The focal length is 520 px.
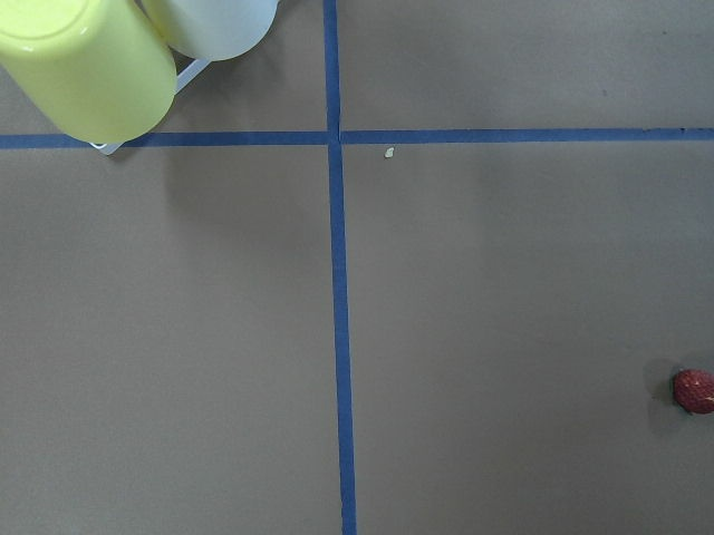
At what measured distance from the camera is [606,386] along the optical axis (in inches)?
14.53

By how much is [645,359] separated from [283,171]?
29.2 cm

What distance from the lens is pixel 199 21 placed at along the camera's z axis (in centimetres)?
25.6

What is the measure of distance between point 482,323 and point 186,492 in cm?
22.9

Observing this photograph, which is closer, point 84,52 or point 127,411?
point 84,52

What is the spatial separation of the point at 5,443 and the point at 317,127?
0.29 m

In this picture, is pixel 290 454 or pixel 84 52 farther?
pixel 290 454

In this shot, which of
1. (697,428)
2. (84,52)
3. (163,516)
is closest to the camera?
(84,52)

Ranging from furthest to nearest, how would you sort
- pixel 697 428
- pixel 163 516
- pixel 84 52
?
pixel 697 428
pixel 163 516
pixel 84 52

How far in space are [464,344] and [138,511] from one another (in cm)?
24.3

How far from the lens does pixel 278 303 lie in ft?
1.17

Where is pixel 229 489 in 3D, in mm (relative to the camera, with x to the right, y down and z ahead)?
(-85, 145, 343)

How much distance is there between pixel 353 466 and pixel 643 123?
0.33 metres

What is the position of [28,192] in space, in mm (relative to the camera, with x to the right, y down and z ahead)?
(-221, -53, 348)

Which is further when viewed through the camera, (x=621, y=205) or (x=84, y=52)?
(x=621, y=205)

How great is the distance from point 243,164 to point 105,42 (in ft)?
0.49

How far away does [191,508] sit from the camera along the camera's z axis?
340 millimetres

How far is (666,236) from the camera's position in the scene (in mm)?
382

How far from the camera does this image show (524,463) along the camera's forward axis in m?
0.36

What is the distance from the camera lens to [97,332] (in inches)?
13.54

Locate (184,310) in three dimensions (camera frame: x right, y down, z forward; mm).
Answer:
(-116, 27, 350)

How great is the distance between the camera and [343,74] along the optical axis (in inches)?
14.67

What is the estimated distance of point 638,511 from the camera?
14.32 inches
